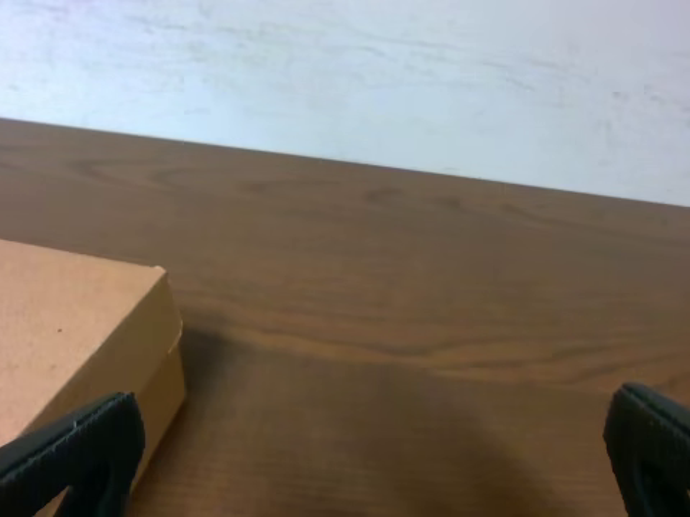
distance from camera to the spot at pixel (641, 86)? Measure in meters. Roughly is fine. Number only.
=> 0.52
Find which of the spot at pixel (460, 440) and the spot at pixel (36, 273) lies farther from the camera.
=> spot at pixel (460, 440)
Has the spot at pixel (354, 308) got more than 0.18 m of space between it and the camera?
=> yes
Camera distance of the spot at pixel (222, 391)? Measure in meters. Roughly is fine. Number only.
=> 0.30
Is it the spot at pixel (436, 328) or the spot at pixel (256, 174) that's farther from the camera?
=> spot at pixel (256, 174)
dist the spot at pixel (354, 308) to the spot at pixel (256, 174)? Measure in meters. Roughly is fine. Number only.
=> 0.25
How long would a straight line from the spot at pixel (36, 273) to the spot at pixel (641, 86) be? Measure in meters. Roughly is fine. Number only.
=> 0.61
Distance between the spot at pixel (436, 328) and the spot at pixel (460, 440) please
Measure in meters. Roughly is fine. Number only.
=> 0.10
